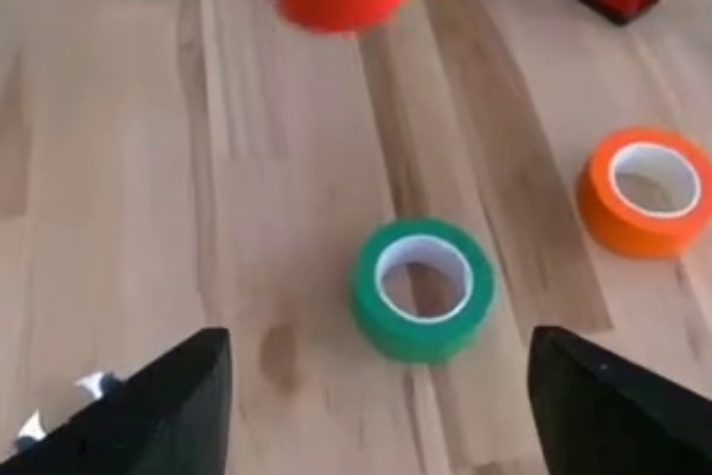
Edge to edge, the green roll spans 61 millimeters.
